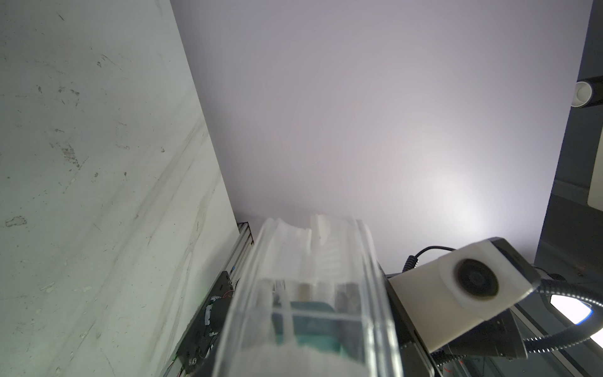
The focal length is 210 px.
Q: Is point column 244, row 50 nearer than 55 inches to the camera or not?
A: Yes.
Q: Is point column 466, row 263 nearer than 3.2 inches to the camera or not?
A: No.
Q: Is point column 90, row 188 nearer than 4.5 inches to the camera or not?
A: No.
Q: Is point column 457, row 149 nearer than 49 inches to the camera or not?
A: Yes.
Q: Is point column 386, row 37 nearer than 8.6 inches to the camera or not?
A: No.
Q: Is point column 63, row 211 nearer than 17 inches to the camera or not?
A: Yes.
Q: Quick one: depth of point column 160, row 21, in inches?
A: 17.8
